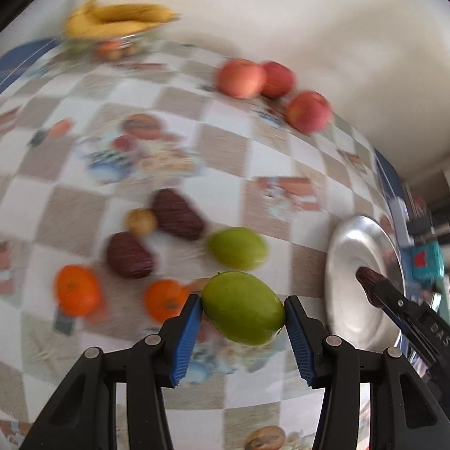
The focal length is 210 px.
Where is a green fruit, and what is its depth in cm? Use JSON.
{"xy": [239, 305], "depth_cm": 10.1}
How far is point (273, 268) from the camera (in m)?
0.225
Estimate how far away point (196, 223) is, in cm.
17.7
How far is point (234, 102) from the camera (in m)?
0.271
